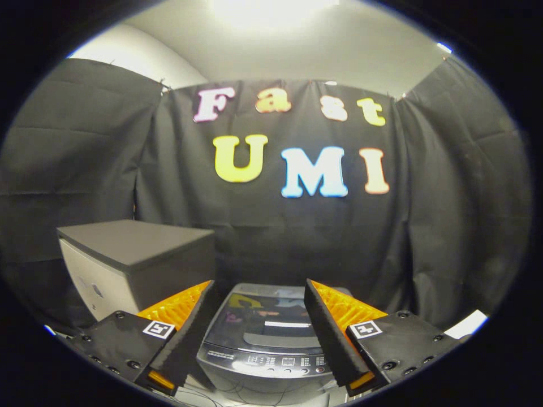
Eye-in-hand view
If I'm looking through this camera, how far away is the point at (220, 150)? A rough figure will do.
41 in
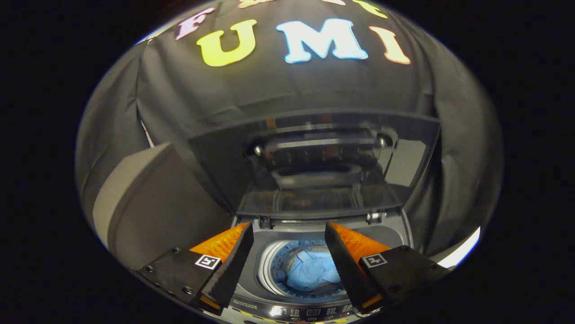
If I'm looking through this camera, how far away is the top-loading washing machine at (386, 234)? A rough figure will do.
9 in
